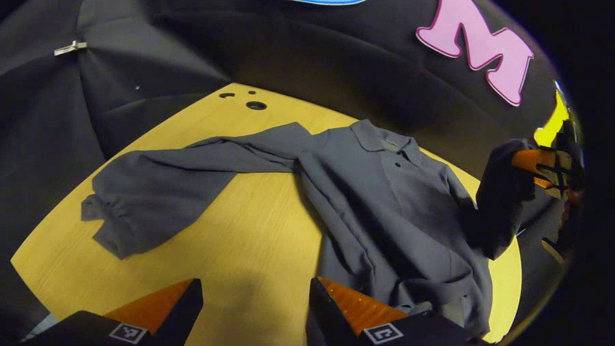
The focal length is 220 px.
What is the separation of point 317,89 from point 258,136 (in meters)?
0.310

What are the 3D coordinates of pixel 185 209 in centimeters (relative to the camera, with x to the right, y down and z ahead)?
(-15.5, 5.4, 24.5)

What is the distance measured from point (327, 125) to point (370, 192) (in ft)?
0.962

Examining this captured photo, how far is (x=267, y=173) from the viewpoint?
0.356 metres

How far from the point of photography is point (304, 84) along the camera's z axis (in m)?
0.579

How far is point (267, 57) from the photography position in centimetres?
51.1

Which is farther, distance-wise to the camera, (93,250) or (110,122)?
(110,122)

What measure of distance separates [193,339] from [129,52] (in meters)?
0.748

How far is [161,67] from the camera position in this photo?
0.471 meters

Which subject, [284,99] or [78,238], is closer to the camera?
[78,238]

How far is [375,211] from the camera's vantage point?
296 mm

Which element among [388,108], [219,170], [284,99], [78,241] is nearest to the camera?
[78,241]

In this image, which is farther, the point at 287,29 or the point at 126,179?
the point at 287,29

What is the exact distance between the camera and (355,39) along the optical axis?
1.328 feet

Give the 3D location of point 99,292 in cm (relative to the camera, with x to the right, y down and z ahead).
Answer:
(-21.4, 14.8, 11.7)

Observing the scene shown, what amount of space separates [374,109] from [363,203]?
1.273 feet

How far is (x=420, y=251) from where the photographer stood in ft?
0.813

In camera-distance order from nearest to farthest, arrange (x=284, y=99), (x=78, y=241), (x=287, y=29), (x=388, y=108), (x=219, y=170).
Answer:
(x=78, y=241) < (x=219, y=170) < (x=287, y=29) < (x=388, y=108) < (x=284, y=99)

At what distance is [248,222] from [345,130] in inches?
14.20

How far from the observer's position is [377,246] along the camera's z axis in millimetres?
272

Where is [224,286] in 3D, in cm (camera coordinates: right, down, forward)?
(-8.3, 14.0, 19.2)

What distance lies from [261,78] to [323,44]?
0.237 metres

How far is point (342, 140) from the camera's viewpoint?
1.593ft
